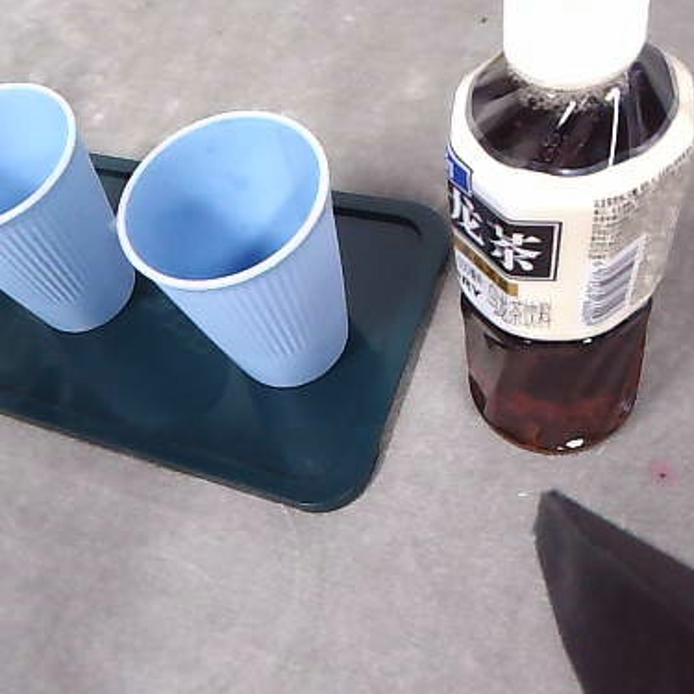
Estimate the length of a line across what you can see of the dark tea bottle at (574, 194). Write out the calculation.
Actual size ≈ 6.0 cm
Edges: (449, 171), (676, 213)
Size in pixels = √((676 − 449)² + (213 − 171)²) = 231 px
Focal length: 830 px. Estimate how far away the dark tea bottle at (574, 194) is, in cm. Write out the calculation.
Depth = focal length × actual size ÷ size in pixels = 830 × 6.0 ÷ 231 = 21.6 cm
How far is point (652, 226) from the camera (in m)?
0.219
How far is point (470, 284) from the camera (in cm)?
26.6
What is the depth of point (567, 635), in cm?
11.2
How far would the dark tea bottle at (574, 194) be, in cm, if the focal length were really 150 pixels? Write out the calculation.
Depth = focal length × actual size ÷ size in pixels = 150 × 6.0 ÷ 231 = 3.9 cm
